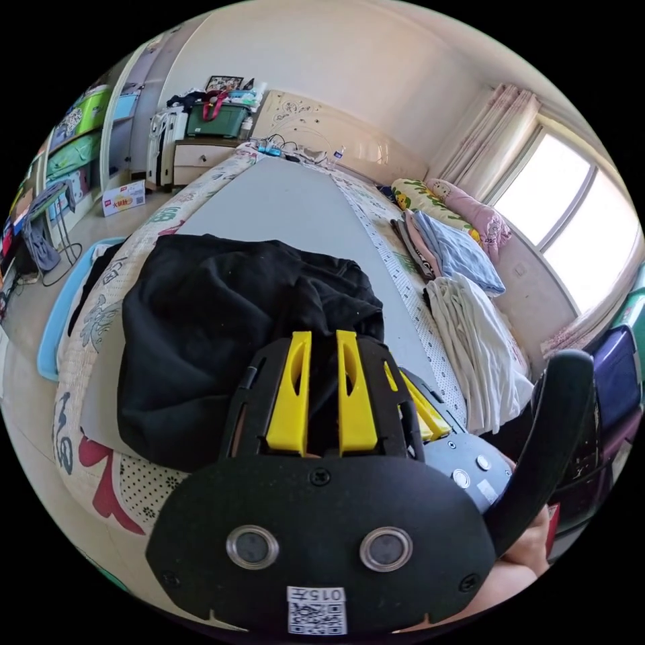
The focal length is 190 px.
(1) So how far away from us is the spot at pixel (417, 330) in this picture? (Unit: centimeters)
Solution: About 39.2 cm.
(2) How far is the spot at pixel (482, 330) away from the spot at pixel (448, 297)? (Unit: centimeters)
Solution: approx 13.6 cm
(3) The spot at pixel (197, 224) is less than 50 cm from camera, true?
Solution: yes
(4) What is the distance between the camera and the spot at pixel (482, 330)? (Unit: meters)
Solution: 0.388 m.
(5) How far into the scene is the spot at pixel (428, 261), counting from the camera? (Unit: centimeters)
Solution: Around 59.5 cm.
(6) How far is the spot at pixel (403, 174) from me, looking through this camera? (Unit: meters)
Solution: It's 1.856 m away.
